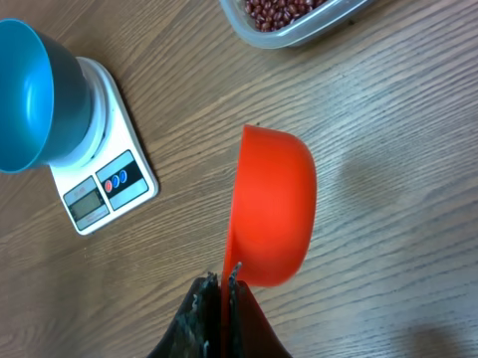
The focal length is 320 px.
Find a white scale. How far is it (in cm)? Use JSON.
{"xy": [106, 182], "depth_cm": 40.5}
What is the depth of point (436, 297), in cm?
26.5
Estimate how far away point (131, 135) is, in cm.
38.4
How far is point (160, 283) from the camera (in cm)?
39.9
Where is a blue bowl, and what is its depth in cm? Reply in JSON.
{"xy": [28, 100], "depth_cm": 42.8}
